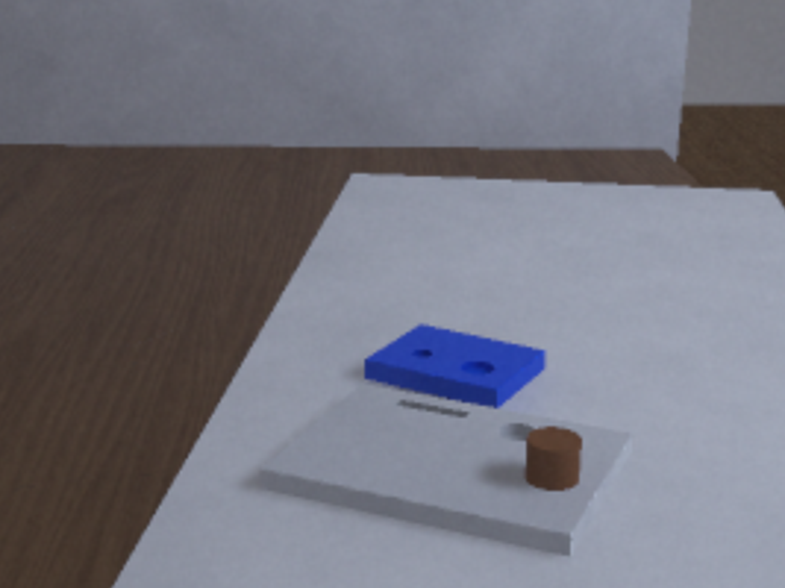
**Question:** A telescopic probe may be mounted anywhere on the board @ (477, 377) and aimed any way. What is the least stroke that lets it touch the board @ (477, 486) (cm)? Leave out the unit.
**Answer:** 1.5

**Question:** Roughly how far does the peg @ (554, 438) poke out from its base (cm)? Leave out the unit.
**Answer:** 1.6

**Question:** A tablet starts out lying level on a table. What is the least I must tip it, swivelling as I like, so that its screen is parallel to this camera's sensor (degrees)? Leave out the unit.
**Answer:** 70

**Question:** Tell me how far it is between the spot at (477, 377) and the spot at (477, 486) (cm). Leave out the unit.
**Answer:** 9.6

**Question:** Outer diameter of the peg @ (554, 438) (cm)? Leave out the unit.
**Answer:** 2.0

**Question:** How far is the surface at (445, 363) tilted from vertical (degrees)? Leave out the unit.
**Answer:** 88

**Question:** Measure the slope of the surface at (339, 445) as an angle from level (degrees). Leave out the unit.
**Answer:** 0

